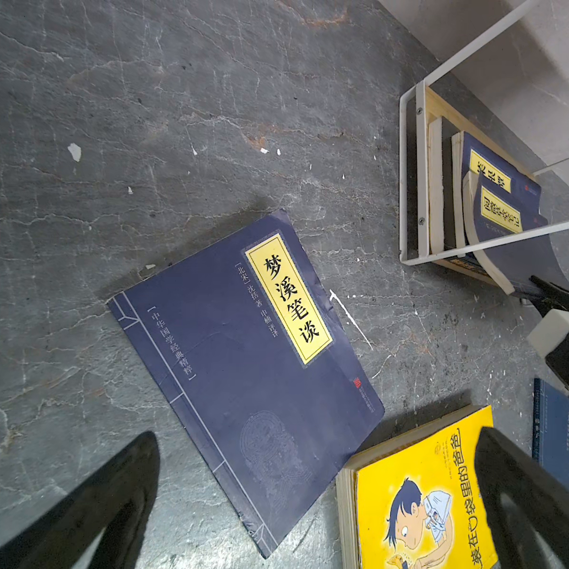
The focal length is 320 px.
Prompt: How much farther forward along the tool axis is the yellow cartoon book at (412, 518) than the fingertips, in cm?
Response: 9.5 cm

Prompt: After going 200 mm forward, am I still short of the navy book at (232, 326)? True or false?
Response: false

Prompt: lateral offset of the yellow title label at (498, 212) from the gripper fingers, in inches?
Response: right 7.9 in

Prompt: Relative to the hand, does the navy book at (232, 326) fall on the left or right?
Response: left

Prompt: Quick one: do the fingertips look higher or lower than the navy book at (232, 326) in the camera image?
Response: lower

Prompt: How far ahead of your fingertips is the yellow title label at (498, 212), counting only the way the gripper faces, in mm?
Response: 276 mm

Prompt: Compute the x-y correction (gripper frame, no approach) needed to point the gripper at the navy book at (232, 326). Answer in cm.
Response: left 5.8 cm; down 4.4 cm

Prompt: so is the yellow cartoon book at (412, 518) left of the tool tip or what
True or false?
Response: false

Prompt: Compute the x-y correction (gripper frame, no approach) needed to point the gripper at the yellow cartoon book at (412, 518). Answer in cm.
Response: right 8.3 cm; down 21.7 cm

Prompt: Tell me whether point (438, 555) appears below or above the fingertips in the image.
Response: below

